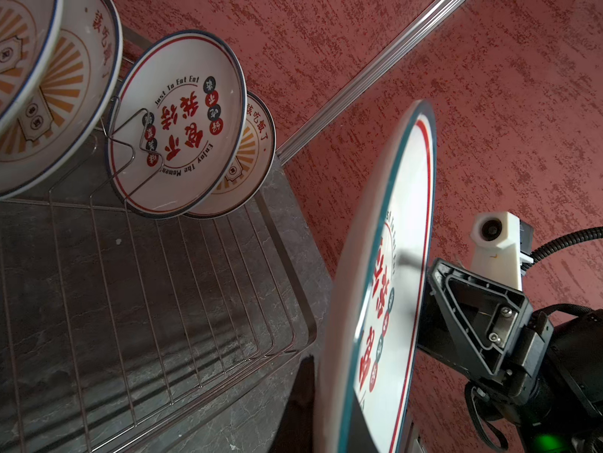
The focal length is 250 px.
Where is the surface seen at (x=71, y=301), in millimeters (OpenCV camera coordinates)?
(-206, 63, 247)

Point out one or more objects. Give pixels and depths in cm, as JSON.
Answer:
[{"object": "dish rack", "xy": [135, 313], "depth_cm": 28.0}]

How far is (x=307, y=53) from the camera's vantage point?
0.563 m

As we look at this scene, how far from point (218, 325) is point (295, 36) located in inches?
20.56

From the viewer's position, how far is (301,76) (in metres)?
0.613

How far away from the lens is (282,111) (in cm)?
68.7

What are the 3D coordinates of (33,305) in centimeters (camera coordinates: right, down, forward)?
(-22.0, 6.1, 22.8)

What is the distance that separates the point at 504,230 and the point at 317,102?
61.5cm

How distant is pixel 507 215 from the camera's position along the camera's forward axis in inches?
8.51

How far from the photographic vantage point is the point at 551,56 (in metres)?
0.481

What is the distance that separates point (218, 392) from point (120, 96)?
344 millimetres

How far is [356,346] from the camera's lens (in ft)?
0.221

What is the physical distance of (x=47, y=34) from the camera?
0.510 feet

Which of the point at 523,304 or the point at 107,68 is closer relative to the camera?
the point at 523,304

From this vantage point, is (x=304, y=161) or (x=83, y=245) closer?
(x=83, y=245)

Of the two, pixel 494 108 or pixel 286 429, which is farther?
pixel 494 108

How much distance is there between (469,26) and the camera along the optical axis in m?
0.564

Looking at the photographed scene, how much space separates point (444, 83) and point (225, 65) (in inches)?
21.96
